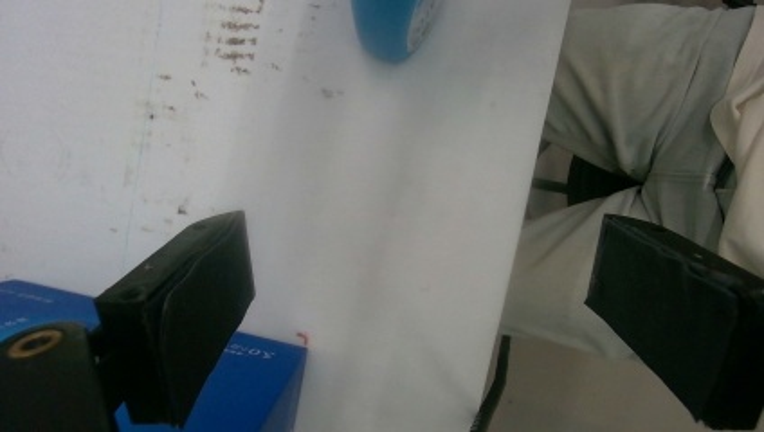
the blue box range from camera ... 24 centimeters
